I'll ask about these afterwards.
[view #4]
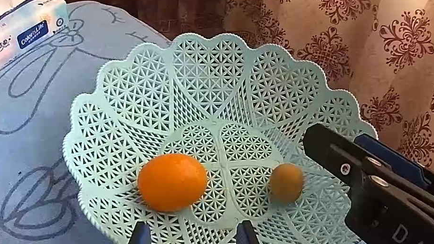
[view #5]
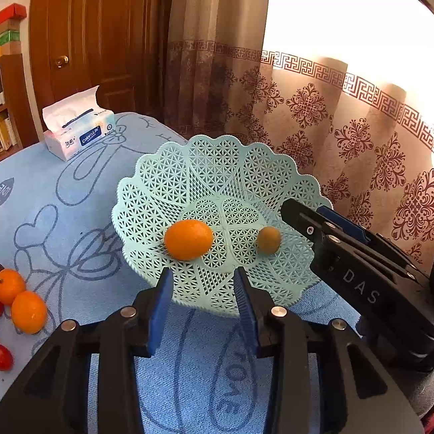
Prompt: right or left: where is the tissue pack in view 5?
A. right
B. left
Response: B

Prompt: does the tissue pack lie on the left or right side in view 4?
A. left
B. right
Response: A

